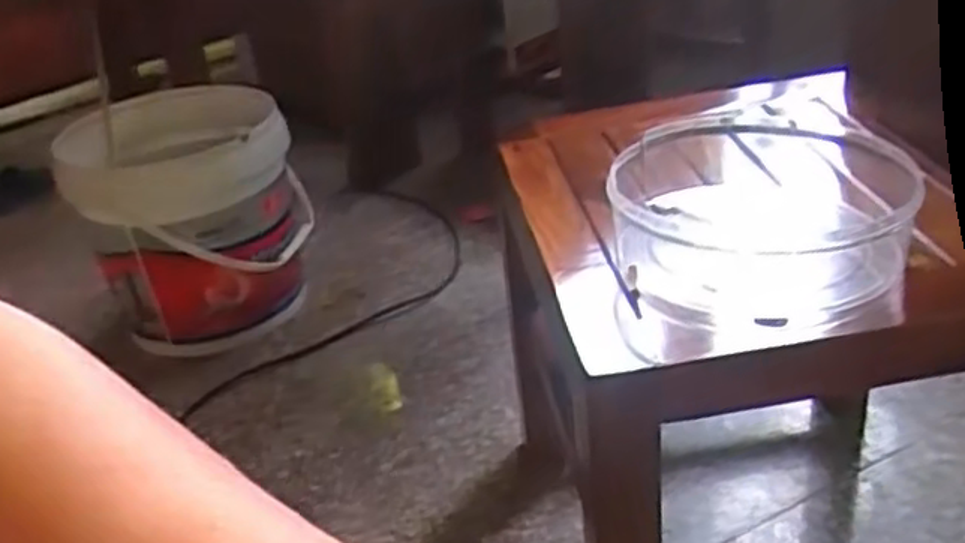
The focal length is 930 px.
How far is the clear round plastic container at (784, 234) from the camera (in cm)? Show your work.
Endpoints: (605, 189), (916, 217)
True size ≈ 22.2 cm
Size in pixels = sqrt((916 - 605)^2 + (217 - 189)^2) = 312 px
Depth = focal length * true size / size in pixels = 930 * 22.2 / 312 = 66.2 cm
